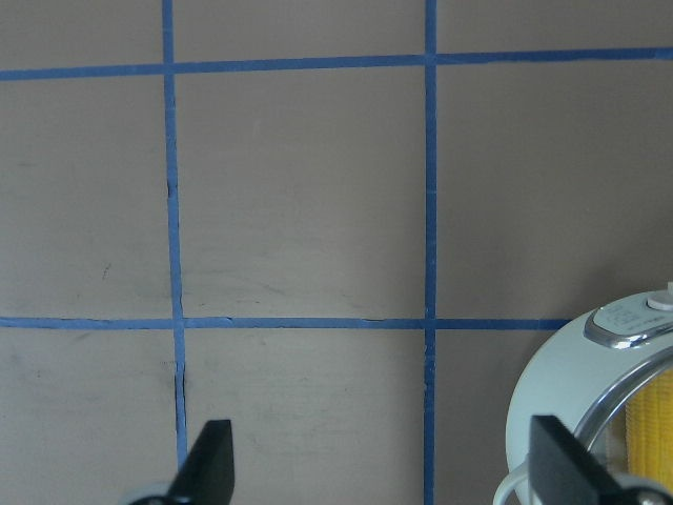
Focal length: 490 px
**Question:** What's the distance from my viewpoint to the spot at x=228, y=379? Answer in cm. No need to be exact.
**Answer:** About 47 centimetres from the camera.

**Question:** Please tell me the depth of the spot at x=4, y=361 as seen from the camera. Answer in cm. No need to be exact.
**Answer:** Maybe 49 centimetres.

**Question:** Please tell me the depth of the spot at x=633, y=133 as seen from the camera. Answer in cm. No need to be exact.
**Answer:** Its depth is about 42 centimetres.

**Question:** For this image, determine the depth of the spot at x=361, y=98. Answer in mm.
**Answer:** 440 millimetres.

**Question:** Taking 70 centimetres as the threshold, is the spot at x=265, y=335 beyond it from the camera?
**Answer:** No

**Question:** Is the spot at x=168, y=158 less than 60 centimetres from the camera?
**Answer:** Yes

